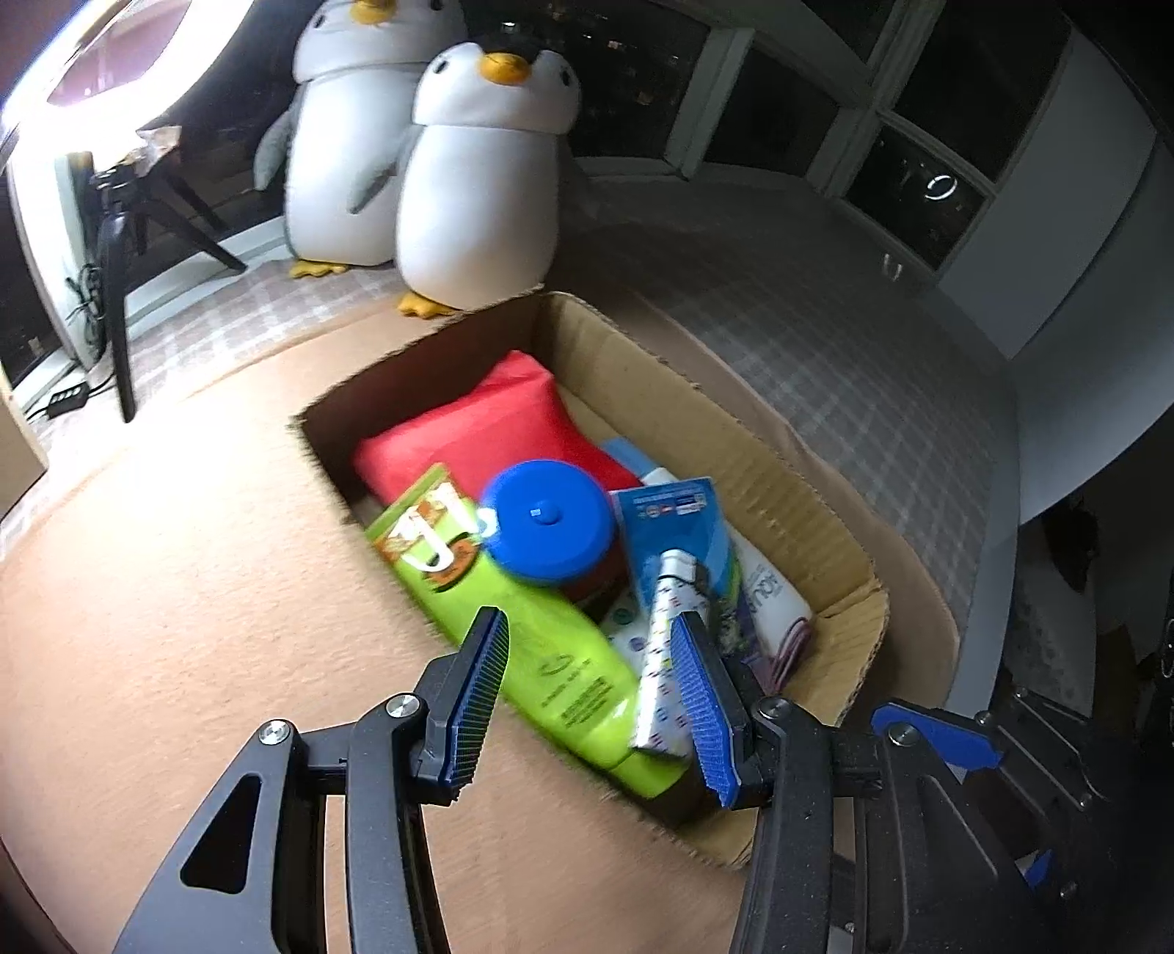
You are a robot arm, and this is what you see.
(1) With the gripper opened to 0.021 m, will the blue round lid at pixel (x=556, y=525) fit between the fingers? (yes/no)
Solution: no
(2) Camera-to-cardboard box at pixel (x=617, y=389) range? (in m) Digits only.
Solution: 0.258
